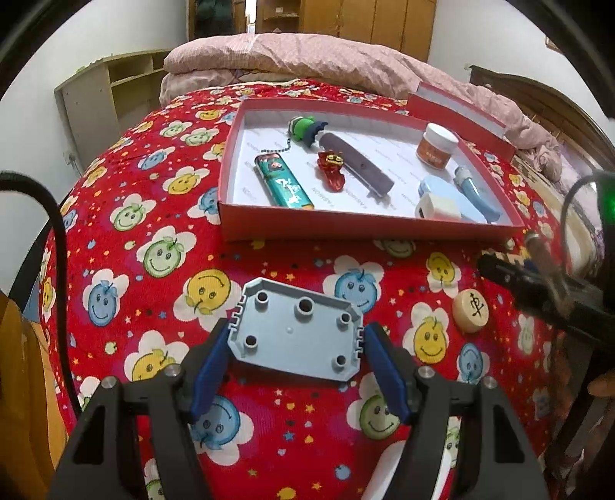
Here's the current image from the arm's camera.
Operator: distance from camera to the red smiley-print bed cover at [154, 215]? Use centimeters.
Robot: 15.3 cm
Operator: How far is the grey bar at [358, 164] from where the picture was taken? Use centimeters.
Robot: 18.6 cm
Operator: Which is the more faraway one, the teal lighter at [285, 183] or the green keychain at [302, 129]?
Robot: the green keychain
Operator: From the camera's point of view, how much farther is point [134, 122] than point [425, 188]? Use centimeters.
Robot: 106.3 cm
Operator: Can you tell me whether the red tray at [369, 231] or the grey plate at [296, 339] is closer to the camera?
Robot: the grey plate
